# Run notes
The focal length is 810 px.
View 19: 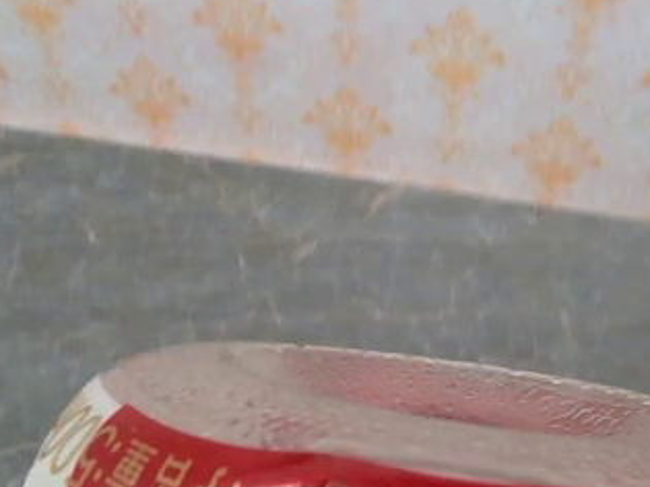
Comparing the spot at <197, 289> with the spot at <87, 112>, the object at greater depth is the spot at <87, 112>.
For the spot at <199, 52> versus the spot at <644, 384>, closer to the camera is the spot at <644, 384>.
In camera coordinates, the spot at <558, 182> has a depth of 54 cm.
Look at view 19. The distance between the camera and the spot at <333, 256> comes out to 51 cm.
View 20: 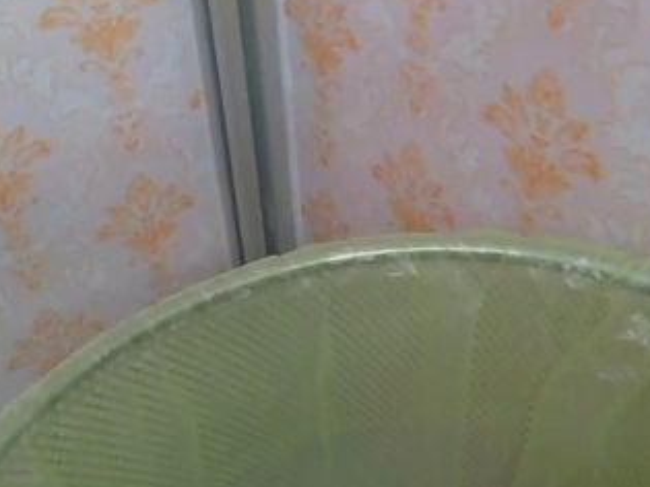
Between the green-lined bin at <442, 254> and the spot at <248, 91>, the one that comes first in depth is the green-lined bin at <442, 254>.
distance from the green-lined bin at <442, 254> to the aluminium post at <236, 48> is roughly 22 cm
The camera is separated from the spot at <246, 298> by 25 cm.
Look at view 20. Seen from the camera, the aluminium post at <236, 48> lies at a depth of 43 cm.
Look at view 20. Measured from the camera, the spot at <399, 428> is 29 cm away.
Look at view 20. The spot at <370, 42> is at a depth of 37 cm.
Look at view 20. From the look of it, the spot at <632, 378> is 25 cm from the camera.
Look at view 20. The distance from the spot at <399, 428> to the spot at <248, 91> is 23 cm.
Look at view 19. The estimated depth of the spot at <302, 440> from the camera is 6 cm.
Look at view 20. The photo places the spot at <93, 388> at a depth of 22 cm.
